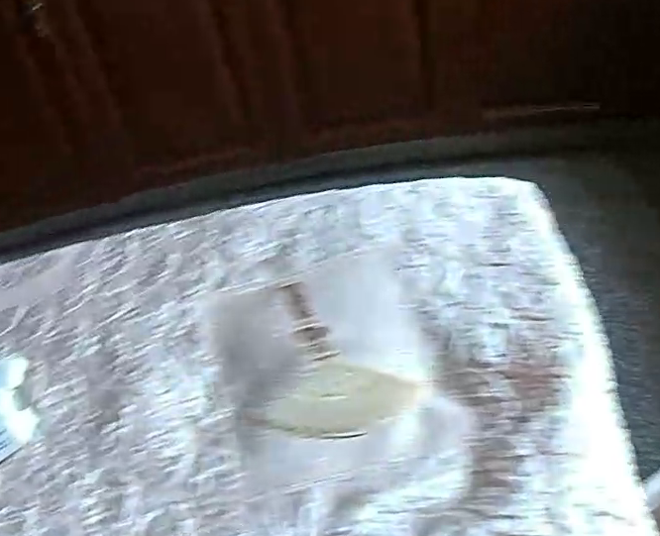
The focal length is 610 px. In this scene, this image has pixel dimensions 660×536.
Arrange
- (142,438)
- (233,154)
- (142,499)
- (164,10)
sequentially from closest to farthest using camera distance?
(142,499), (142,438), (164,10), (233,154)

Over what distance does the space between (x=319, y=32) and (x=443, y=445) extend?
1.141 meters

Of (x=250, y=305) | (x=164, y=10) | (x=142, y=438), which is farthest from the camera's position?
(x=164, y=10)

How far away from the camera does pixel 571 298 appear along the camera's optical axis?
0.277m

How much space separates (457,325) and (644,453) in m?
0.685

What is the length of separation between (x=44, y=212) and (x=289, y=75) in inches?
27.63

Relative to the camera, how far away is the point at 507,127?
136.8cm

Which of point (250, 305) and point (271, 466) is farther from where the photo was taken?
point (250, 305)

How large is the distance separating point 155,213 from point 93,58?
16.33 inches

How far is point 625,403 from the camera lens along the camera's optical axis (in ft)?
2.809

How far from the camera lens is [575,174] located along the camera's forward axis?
1342mm

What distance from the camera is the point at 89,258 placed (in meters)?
0.398

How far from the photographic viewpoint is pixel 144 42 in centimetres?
120.1

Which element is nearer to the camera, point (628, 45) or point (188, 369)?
point (188, 369)

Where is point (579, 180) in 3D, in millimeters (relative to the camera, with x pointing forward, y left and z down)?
(1326, -570, -221)

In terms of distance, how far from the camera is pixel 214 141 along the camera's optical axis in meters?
1.366

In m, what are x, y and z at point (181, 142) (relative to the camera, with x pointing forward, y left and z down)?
(1.357, 0.333, -0.298)

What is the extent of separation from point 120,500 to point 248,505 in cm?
6.0

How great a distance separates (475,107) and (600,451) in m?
1.236

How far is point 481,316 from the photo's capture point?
28.3cm

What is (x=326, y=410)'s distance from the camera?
25.8 centimetres

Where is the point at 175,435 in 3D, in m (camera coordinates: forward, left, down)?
(0.264, 0.070, 0.075)

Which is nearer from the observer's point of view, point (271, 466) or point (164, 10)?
point (271, 466)
